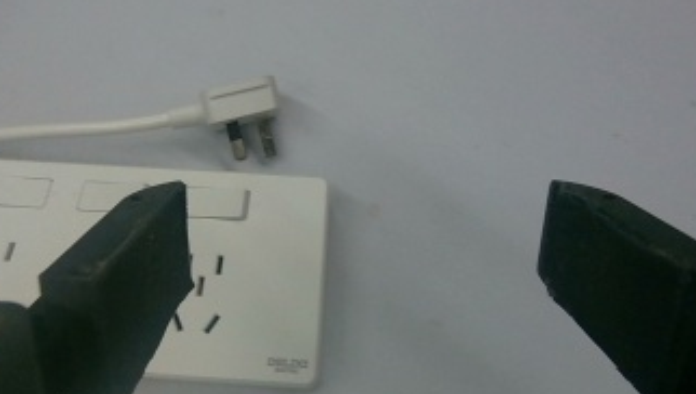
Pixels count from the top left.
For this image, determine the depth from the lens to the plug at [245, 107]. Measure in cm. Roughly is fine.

21

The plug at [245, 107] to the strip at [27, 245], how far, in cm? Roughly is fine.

11

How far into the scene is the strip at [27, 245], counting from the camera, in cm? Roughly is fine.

19

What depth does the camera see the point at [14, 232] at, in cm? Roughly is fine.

19

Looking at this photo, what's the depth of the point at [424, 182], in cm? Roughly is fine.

24

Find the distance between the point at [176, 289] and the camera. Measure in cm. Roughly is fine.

9

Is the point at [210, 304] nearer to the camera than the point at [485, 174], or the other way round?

point at [210, 304]

